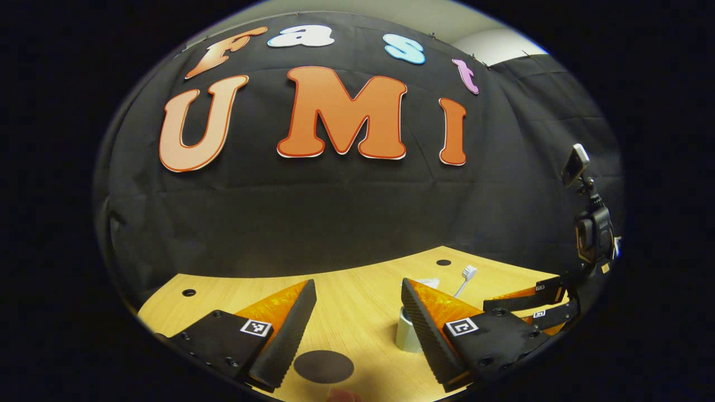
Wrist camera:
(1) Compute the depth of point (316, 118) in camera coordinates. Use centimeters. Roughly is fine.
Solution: Close to 40cm.
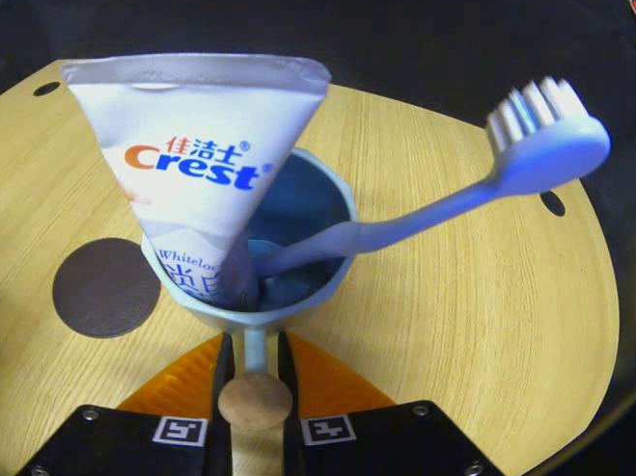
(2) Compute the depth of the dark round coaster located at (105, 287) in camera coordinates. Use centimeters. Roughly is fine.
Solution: Close to 20cm.
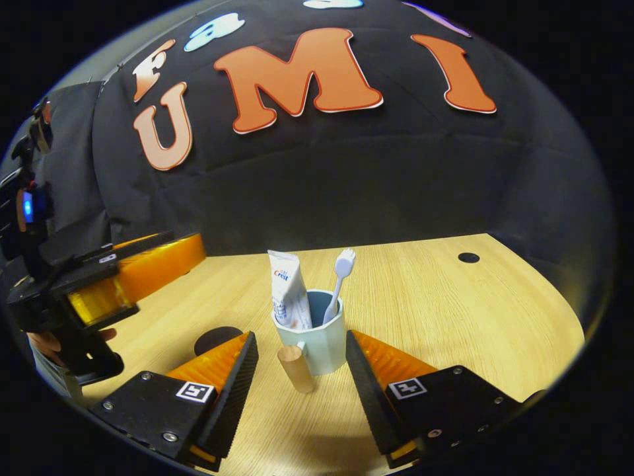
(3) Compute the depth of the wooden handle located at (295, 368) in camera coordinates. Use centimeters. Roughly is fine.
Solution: Close to 17cm.
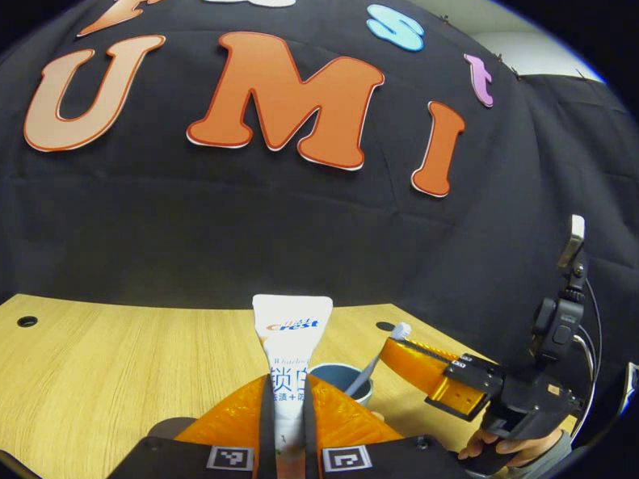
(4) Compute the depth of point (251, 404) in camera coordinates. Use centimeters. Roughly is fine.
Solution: Close to 9cm.
